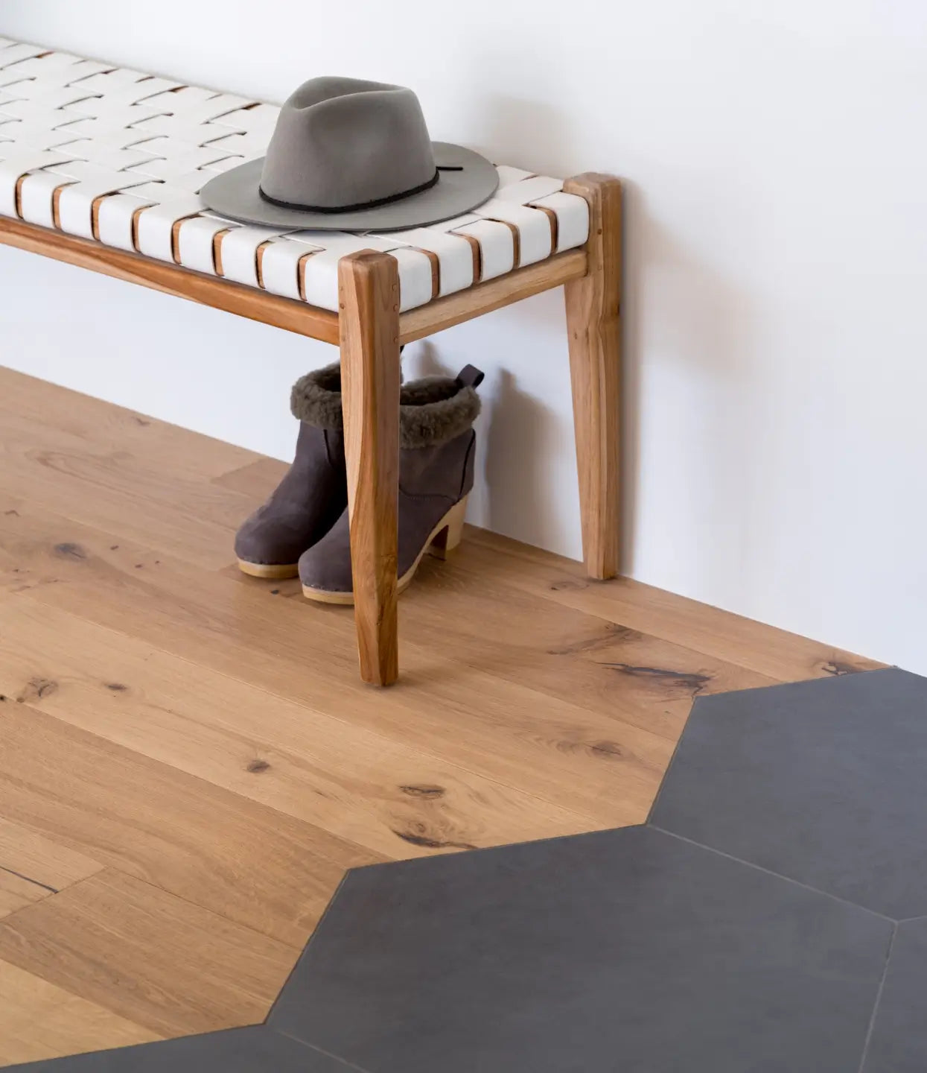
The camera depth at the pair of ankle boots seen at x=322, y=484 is 2.44 m.
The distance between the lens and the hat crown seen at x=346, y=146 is 2.15 m.
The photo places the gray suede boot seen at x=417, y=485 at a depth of 2.39 m.
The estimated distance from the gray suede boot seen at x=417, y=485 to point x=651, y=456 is 0.26 m.
